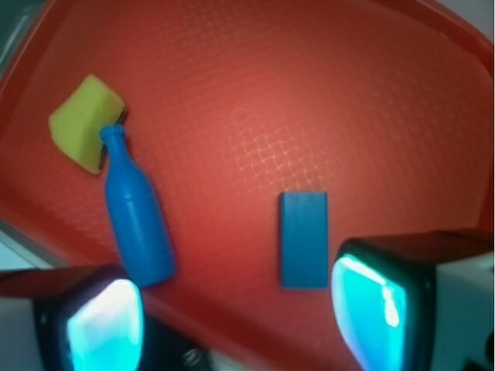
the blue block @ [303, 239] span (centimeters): 6.4
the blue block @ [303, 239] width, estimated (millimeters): 31
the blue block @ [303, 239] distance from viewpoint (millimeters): 169
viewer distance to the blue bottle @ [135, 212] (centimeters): 16.4
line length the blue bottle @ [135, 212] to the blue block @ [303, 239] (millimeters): 111
